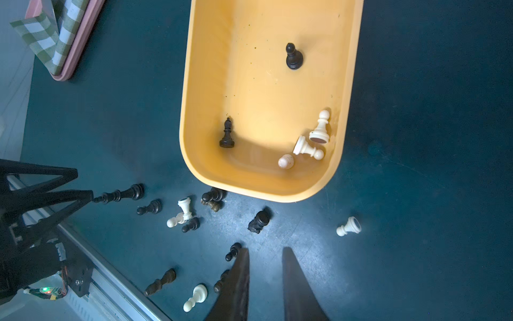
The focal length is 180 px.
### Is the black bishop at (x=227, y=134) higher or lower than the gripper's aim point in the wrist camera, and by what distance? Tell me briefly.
Offset is 8 millimetres up.

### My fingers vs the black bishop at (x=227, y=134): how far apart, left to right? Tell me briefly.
43 millimetres to the left, approximately.

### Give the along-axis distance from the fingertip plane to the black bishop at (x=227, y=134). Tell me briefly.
Still 163 millimetres.

